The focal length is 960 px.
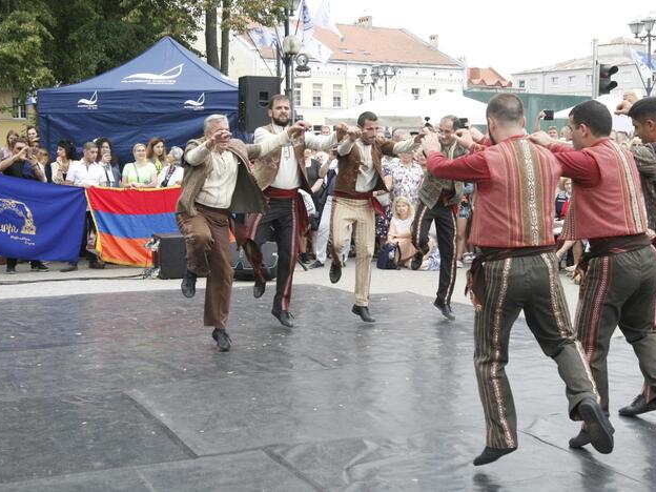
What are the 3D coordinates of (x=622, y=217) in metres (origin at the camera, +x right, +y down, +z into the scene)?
(1.53, -0.15, 4.98)

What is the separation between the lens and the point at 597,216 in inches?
198

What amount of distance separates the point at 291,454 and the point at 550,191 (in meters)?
1.86

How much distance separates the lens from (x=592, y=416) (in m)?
4.51

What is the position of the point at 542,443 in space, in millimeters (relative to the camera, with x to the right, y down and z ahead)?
(1155, 1059, 5167)

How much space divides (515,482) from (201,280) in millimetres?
8747

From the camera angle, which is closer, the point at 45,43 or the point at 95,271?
the point at 95,271

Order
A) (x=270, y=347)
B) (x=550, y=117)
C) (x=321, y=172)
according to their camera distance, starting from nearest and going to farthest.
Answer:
(x=550, y=117) → (x=270, y=347) → (x=321, y=172)

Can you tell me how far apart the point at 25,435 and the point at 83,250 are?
963 centimetres

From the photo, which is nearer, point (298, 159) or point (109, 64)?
point (298, 159)

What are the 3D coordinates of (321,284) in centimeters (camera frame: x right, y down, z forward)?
(-9, 49, 1230)

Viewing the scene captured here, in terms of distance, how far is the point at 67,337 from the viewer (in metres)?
8.36

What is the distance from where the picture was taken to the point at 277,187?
8.76 metres

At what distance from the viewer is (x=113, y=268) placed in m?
14.3

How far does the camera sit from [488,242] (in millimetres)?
4664

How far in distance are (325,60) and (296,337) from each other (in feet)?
65.3

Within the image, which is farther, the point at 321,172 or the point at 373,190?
the point at 321,172

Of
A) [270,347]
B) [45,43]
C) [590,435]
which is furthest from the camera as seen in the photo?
[45,43]

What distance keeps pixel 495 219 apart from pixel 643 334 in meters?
1.26

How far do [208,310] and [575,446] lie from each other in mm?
3644

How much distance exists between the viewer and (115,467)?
15.6 ft

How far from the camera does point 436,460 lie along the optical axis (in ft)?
16.0

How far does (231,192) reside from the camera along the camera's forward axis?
26.2 feet
